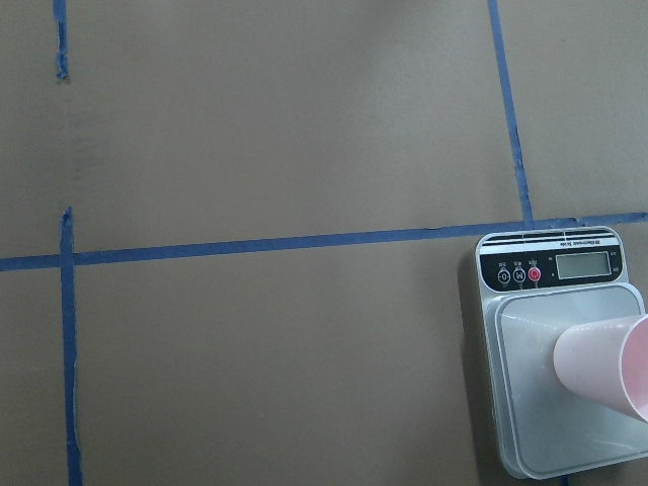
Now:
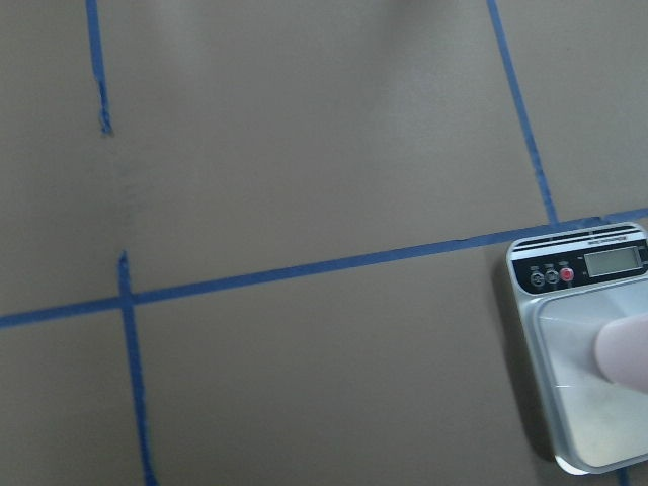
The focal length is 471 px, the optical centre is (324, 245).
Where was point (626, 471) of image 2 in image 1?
[567, 478]
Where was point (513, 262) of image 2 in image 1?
[481, 257]
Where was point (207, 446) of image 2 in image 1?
[140, 419]
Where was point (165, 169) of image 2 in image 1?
[122, 124]
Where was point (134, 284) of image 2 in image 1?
[76, 243]
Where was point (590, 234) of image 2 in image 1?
[564, 235]
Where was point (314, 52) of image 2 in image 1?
[295, 14]
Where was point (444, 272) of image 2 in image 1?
[409, 261]
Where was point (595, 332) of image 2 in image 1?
[556, 335]
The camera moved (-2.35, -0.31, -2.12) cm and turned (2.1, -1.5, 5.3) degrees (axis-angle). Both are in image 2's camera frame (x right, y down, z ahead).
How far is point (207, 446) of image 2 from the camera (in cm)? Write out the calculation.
Same point in image 1: (140, 419)
Lens distortion: small
Without the rotation = (140, 419) rotated by (-2.1, 1.5, -5.3) degrees = (169, 453)
Shift in x = 169 − 207 = -38 px
Pixels from centre = 169 − 324 = -155 px
Depth = (focal length × move right − pixels from centre × move ahead) ÷ shift = (471 × (-2.35) − (-155) × (-2.12)) ÷ (-38) = (-1106.85 − 328.6) ÷ (-38) = -1435.45 ÷ (-38) = 37.8 cm
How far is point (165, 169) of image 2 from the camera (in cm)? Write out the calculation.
Same point in image 1: (122, 124)
Lens distortion: small
Without the rotation = (122, 124) rotated by (-2.1, 1.5, -5.3) degrees = (129, 162)
Shift in x = 129 − 165 = -36 px
Pixels from centre = 129 − 324 = -195 px
Depth = (focal length × move right − pixels from centre × move ahead) ÷ shift = (471 × (-2.35) − (-195) × (-2.12)) ÷ (-36) = (-1106.85 − 413.4) ÷ (-36) = -1520.25 ÷ (-36) = 42.2 cm
